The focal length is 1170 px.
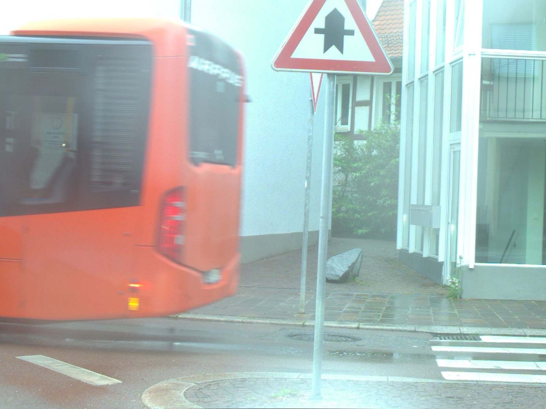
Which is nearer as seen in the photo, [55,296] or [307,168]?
[55,296]

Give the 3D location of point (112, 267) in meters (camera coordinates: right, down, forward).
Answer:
(-1.42, 0.56, 10.32)

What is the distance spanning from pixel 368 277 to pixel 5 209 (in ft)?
22.0

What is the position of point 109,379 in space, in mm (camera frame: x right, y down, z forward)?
(-1458, 1544, 10391)

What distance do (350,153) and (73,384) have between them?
69.3 feet

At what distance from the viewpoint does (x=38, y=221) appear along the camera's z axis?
10.4 meters

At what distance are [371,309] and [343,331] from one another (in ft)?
5.86

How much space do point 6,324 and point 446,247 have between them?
9705mm

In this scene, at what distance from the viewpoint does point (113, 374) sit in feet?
30.6

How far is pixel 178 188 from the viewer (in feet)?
32.9

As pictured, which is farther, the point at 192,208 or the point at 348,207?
the point at 348,207

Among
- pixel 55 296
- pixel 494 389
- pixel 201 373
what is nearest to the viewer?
pixel 494 389

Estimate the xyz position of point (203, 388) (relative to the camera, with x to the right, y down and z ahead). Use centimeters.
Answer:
(-51, 134, 857)

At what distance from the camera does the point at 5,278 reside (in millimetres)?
10526

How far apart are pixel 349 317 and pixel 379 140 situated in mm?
13286

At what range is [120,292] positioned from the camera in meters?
10.3

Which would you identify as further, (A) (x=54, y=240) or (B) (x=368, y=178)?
(B) (x=368, y=178)

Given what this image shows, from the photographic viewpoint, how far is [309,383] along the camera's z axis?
8.69 metres

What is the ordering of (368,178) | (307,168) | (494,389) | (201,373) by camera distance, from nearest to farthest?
1. (494,389)
2. (201,373)
3. (307,168)
4. (368,178)

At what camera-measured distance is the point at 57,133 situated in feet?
34.7

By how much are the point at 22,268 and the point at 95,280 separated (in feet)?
2.31

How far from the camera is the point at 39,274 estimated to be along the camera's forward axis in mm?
10458

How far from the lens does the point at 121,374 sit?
9258mm
